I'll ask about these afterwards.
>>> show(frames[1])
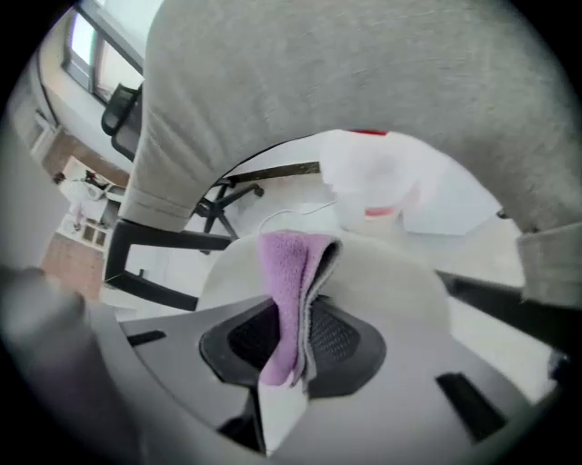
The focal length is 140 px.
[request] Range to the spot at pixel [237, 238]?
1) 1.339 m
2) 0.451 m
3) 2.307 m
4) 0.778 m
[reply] 4
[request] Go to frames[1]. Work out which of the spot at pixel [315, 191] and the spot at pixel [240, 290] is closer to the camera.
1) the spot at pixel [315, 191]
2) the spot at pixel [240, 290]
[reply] 2
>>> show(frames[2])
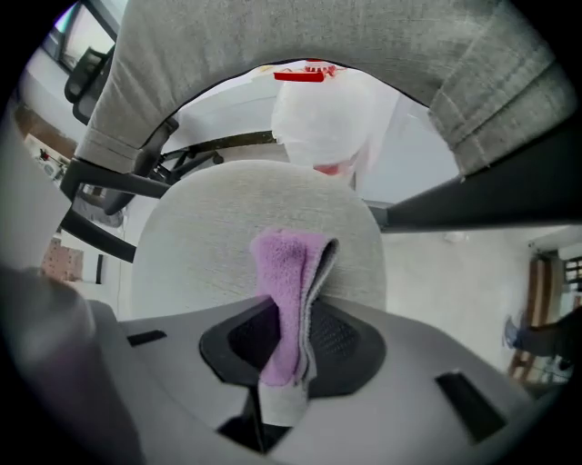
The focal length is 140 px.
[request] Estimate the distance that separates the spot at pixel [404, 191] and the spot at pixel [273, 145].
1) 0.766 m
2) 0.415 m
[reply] 1
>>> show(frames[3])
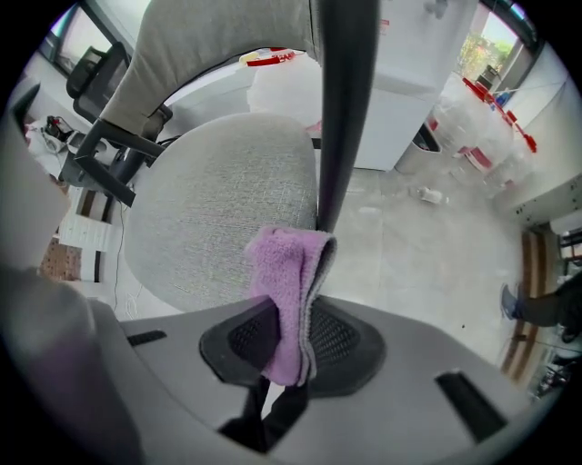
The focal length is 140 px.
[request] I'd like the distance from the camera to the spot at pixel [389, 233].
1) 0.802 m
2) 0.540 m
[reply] 2
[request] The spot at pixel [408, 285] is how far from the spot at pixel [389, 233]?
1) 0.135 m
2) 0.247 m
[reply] 2
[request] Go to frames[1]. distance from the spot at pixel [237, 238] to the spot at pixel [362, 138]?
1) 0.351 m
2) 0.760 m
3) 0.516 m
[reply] 2
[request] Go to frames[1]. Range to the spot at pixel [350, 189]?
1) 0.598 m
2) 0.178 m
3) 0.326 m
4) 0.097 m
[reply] 3
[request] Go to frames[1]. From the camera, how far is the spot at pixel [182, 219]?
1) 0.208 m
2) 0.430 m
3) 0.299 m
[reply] 1
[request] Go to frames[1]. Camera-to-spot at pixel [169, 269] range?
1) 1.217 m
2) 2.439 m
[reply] 1
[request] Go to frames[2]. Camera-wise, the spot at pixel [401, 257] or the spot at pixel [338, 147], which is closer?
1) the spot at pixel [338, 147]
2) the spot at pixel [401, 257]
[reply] 1
